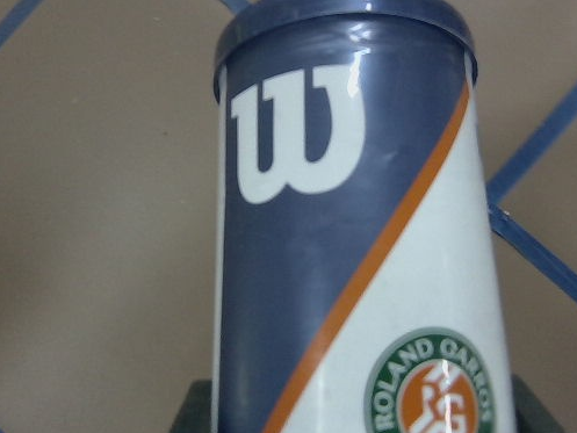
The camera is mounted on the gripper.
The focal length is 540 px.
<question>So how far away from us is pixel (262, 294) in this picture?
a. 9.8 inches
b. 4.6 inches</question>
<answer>b. 4.6 inches</answer>
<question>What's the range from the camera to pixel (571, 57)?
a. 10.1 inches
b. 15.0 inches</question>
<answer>a. 10.1 inches</answer>
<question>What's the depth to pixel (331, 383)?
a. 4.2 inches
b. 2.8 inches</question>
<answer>a. 4.2 inches</answer>
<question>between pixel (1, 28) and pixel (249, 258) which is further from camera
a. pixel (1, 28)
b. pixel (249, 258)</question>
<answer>a. pixel (1, 28)</answer>
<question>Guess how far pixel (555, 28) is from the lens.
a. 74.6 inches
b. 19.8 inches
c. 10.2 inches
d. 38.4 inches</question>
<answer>c. 10.2 inches</answer>
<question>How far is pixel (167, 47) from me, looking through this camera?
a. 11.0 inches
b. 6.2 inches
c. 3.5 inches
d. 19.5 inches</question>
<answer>a. 11.0 inches</answer>
